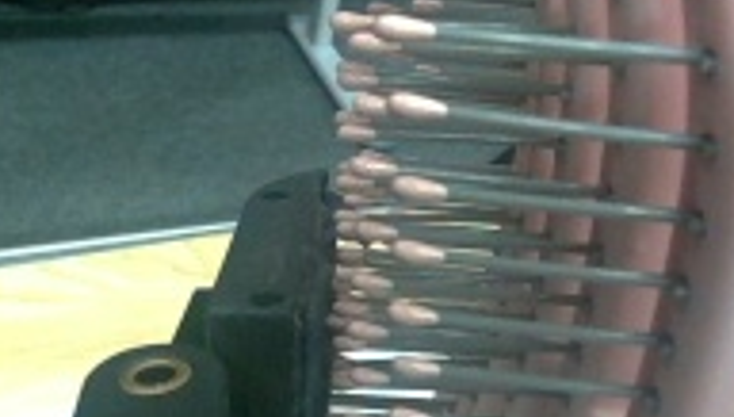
So how far away from us is the point at x=89, y=311 in this picture (inches)? Number only. Answer: 13.9
I want the one farther from the camera, the point at x=625, y=277 or the point at x=223, y=74. Answer: point at x=223, y=74
What is the depth value of the point at x=686, y=166 (inches)? Number only. Answer: 2.6
distance from camera to the point at x=78, y=181 (inches)? Number only. Answer: 52.5
How far from the camera would you say the point at x=598, y=239 is (inches)? Number only. Answer: 2.8
Where along the depth axis is the point at x=162, y=32, counting from the camera (inches)? Number only. Answer: 68.9
Based on this photo, what's the distance between the point at x=89, y=311 and the point at x=223, y=74 (inches)? Number only. Answer: 53.4
